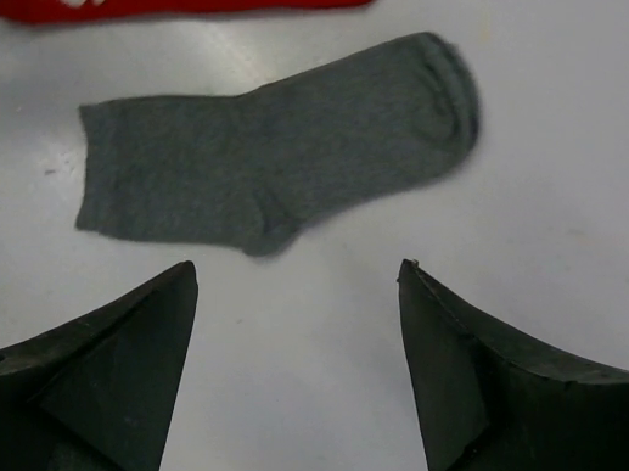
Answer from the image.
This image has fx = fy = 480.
How long is the sock @ (218, 170) please in mm? Answer: 241 millimetres
Is the breadth of the sock @ (218, 170) smaller than 39 millimetres? (Y/N) Answer: N
